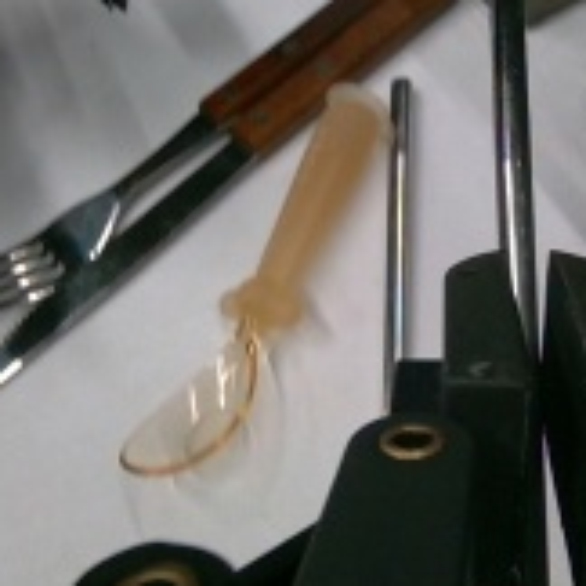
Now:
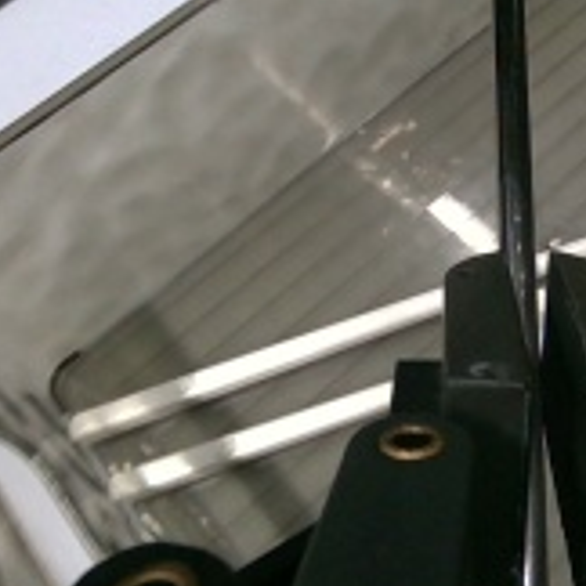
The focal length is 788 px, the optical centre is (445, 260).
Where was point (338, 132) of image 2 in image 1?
out of view
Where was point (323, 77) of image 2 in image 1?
out of view
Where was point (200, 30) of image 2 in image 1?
out of view
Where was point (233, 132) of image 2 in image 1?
out of view
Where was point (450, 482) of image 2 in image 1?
on the gripper
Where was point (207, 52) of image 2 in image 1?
out of view
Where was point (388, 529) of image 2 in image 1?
on the gripper
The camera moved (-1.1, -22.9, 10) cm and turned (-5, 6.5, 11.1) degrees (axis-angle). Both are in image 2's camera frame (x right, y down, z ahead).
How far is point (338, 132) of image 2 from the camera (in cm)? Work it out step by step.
Match in image 1: out of view, so can't triangulate
Estimated depth ≈ 23.8 cm
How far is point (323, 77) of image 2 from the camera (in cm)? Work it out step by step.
Match in image 1: out of view, so can't triangulate
Estimated depth ≈ 21.8 cm
